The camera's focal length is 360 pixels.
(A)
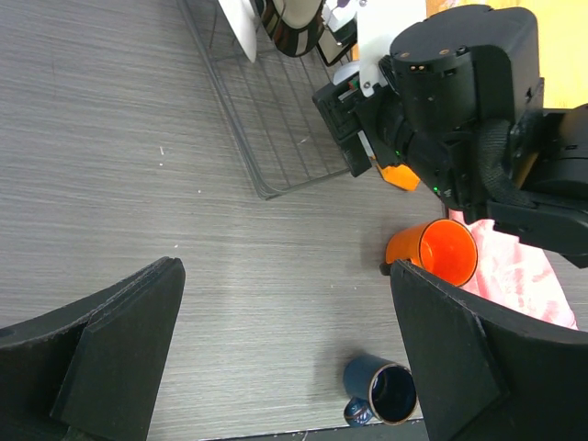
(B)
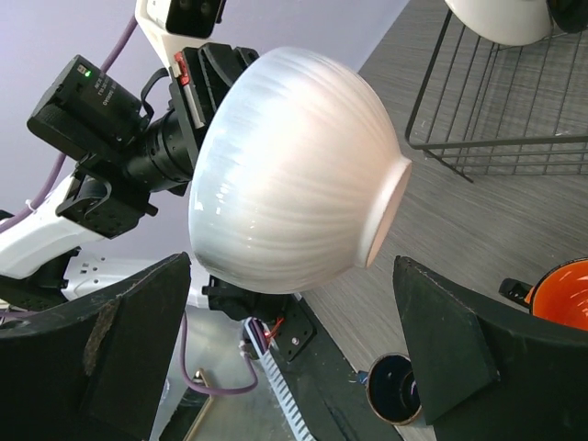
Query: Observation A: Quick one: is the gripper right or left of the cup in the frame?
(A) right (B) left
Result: B
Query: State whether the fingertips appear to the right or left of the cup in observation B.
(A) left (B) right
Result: A
